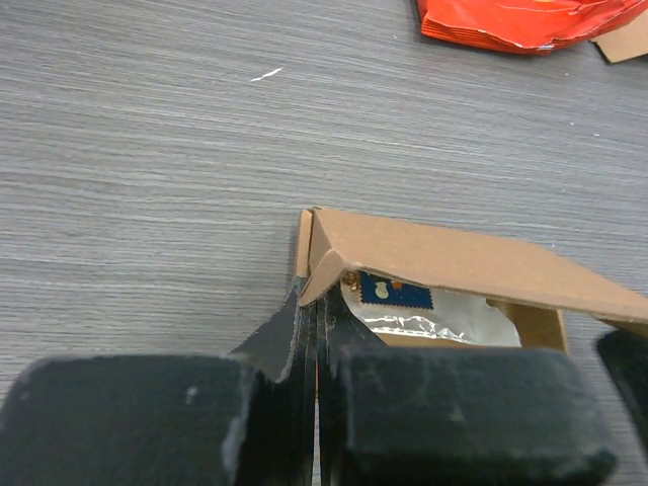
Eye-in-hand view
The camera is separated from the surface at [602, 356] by 6.3 inches.
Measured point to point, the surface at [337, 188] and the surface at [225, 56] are 4.6 inches apart.
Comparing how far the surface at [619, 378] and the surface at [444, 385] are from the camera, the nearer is the surface at [444, 385].
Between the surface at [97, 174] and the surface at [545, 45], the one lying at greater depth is the surface at [545, 45].
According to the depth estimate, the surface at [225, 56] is 10.1 inches from the camera.
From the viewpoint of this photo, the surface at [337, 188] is 9.1 inches away.
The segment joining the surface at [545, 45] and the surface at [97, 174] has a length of 13.0 inches.
